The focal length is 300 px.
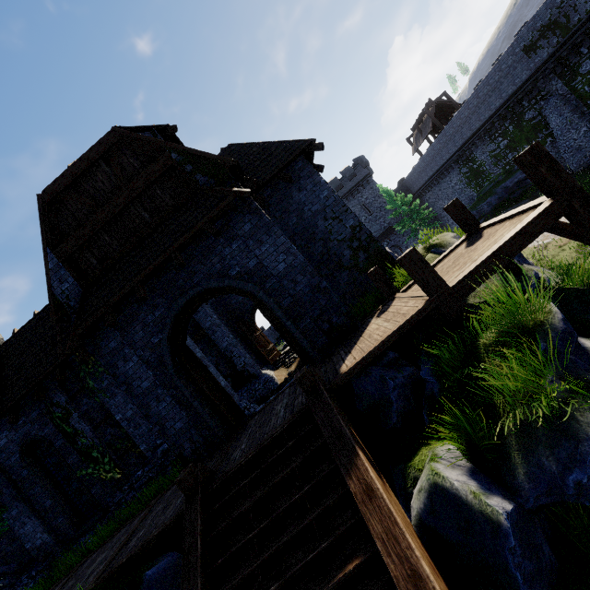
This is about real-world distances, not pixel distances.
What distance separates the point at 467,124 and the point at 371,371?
3261 cm

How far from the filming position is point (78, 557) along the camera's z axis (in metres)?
9.91

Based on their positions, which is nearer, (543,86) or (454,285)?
(454,285)

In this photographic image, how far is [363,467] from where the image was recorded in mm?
3955

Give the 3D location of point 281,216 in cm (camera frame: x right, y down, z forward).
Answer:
(-52, -304, 1138)

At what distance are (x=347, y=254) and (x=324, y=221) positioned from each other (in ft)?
5.09

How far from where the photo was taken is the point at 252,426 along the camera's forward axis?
7.55m

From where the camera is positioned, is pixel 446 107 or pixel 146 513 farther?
pixel 446 107

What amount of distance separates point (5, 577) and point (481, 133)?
137ft

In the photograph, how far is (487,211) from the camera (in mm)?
26703

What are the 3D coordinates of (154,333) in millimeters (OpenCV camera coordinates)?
(-4032, 1097, 8461)

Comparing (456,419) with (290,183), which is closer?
(456,419)

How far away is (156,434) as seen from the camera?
11.2 m

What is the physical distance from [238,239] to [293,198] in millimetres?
3977

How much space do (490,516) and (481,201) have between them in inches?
1207

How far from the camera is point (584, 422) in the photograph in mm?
3119

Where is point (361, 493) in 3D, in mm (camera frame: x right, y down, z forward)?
(849, 2524, 3748)

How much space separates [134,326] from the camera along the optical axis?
849 centimetres

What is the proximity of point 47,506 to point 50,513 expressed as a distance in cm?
27

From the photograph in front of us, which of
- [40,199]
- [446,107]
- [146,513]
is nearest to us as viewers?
[146,513]

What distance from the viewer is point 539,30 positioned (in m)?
19.1

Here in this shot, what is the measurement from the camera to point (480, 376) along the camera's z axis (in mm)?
3883

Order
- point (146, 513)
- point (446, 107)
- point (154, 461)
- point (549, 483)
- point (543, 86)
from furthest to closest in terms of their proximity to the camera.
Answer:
point (446, 107), point (543, 86), point (154, 461), point (146, 513), point (549, 483)
